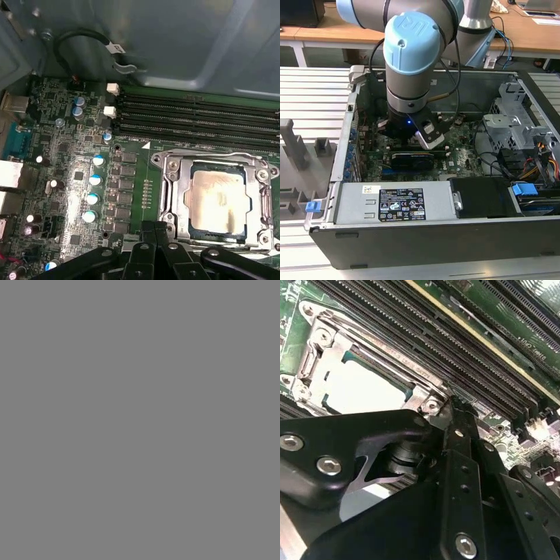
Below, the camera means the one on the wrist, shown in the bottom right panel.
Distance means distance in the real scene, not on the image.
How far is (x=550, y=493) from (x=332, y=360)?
12.7cm

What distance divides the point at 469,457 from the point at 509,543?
33 mm

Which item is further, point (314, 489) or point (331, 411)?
point (331, 411)

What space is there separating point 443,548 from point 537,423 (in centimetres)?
10.3

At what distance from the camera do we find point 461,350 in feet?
0.44

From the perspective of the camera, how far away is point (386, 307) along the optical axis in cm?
12.9

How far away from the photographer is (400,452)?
4.33 inches

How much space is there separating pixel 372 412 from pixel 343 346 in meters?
0.06

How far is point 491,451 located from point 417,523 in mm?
60

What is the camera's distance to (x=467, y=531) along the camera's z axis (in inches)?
2.57

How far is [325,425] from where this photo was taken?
8.4 cm

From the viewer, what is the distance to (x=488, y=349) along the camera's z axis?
0.13 m

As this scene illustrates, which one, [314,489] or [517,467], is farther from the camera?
[517,467]

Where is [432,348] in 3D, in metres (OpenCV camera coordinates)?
(0.007, -0.037, 0.140)

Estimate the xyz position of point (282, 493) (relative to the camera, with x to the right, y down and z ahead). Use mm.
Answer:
(-35, 19, 70)

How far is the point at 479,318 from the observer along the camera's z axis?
0.404 feet

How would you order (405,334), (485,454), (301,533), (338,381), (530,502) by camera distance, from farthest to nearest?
(338,381), (405,334), (485,454), (530,502), (301,533)

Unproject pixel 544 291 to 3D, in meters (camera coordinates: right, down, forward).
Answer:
(0.053, -0.055, 0.111)

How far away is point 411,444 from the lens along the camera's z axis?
0.362ft

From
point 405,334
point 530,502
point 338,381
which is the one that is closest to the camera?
point 530,502

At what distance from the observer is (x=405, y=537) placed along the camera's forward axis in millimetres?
65

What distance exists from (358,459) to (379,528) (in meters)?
0.03

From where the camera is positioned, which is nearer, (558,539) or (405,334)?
(558,539)
